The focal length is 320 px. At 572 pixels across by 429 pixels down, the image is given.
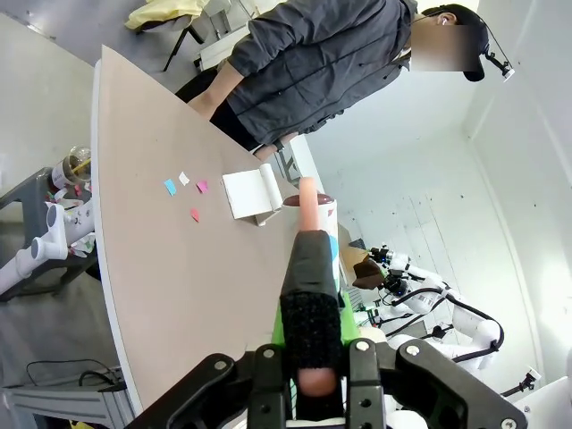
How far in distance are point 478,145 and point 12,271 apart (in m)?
4.431

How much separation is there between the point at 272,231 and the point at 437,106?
135.75 inches

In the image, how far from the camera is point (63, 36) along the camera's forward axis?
3.953 ft

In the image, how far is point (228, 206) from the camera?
65.3cm

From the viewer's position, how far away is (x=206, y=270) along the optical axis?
0.497 m

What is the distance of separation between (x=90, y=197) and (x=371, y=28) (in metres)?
0.927

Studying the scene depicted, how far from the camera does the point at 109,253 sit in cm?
32.0

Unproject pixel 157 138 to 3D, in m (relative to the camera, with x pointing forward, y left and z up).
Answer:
(0.482, 0.221, 0.153)

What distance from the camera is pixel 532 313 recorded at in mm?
3094

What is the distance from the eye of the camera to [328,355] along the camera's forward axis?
0.343 feet

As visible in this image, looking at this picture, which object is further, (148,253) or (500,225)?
(500,225)

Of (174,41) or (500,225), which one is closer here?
(174,41)

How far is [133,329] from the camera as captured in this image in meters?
0.314

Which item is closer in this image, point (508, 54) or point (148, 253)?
point (148, 253)

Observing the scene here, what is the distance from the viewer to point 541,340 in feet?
9.546

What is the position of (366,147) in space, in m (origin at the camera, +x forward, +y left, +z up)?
(4.157, -0.997, 1.124)

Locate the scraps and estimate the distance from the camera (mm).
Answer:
(183, 177), 523 mm

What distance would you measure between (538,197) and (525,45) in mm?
1428
